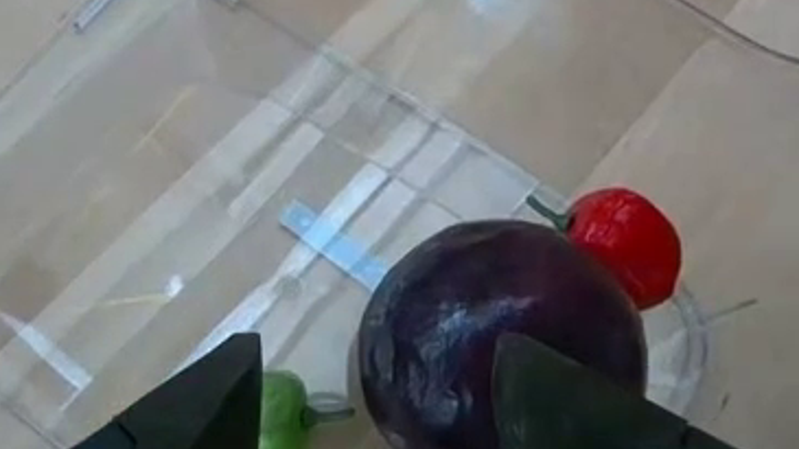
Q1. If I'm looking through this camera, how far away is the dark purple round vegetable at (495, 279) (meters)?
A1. Approx. 0.159m.

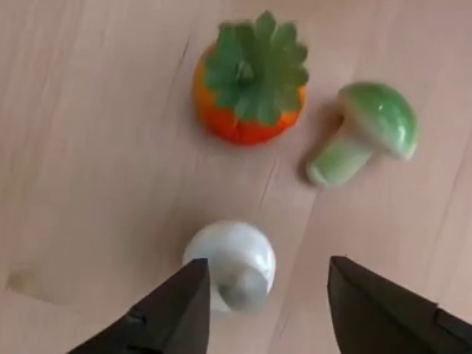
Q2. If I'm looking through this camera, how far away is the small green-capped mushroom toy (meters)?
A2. Approx. 0.119m.

